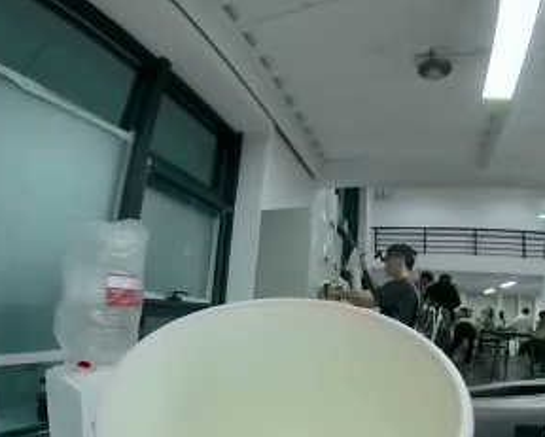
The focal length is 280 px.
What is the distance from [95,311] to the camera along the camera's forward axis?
2.359ft

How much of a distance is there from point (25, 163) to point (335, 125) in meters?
2.440

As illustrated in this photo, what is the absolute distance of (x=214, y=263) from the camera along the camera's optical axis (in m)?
2.111

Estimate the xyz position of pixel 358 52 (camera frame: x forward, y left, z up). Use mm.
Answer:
(1928, -578, 1184)

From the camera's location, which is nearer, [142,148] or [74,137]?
[74,137]

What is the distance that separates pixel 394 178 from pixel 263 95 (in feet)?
5.393

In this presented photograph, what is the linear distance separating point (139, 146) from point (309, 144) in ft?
6.117

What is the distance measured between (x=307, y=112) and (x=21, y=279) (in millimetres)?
2441

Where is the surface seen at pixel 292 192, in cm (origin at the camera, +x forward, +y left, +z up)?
(277.7, -18.7, 25.6)

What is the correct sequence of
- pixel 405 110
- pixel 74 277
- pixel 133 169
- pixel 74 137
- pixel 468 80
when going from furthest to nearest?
1. pixel 405 110
2. pixel 468 80
3. pixel 133 169
4. pixel 74 137
5. pixel 74 277

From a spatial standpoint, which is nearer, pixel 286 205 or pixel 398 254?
pixel 398 254

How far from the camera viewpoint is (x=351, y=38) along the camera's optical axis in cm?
183.4

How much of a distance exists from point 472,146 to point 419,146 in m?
0.533

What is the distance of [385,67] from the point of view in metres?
2.008

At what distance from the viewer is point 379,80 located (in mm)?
2142

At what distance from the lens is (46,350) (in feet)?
3.275

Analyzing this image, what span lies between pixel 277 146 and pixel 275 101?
1.227 ft

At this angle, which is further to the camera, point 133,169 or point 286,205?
point 286,205

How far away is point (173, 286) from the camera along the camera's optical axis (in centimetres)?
175.6

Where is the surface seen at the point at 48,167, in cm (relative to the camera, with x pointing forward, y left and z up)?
(114.8, 100.5, 28.6)

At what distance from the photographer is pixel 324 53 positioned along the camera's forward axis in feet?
6.555

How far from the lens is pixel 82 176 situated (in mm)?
1304

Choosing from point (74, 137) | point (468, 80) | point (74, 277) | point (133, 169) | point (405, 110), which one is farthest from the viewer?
point (405, 110)
